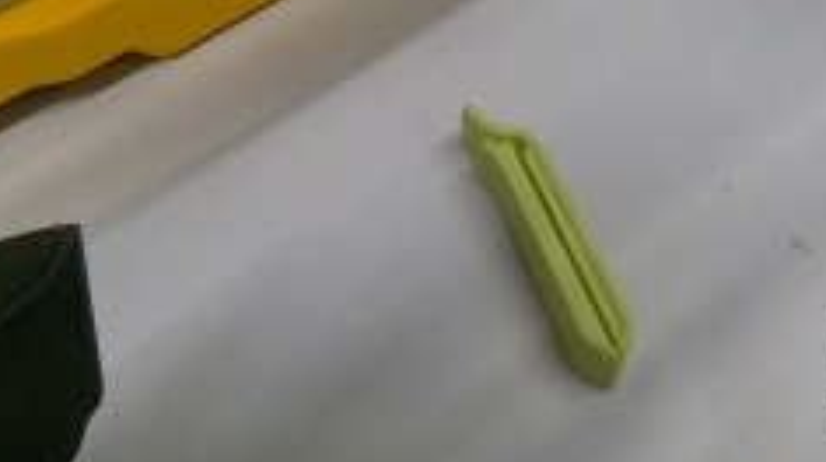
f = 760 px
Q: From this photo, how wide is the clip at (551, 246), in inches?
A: 0.5 inches, roughly.
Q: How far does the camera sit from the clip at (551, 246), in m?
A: The depth is 0.142 meters.
